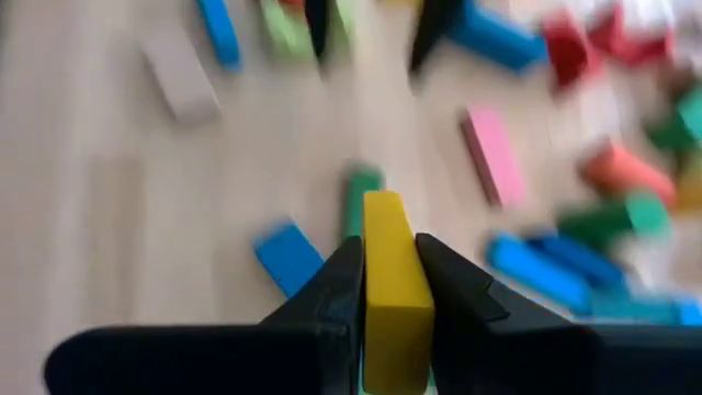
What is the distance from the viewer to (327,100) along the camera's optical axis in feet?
0.854

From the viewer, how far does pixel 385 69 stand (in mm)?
276

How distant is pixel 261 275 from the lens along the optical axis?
0.226 metres

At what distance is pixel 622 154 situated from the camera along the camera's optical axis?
0.269 m

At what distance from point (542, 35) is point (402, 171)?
16.6cm

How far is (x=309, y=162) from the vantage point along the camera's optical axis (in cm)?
24.8

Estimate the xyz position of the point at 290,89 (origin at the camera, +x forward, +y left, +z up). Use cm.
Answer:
(25.6, 4.2, 7.7)

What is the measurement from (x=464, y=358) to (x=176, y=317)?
19.5cm

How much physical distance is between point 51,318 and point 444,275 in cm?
23.0

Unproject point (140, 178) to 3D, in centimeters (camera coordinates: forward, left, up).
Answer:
(22.4, 13.1, 1.2)

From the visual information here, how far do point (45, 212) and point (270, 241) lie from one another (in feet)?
0.438

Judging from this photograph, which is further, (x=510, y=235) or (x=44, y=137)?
(x=510, y=235)

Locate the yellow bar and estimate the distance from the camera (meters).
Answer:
(392, 288), 0.080 meters

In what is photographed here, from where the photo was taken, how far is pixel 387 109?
26.9 centimetres

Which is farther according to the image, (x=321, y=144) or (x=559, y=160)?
(x=559, y=160)

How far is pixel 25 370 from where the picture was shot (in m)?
0.192

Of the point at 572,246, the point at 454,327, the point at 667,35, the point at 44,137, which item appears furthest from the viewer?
the point at 667,35

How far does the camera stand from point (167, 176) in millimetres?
227
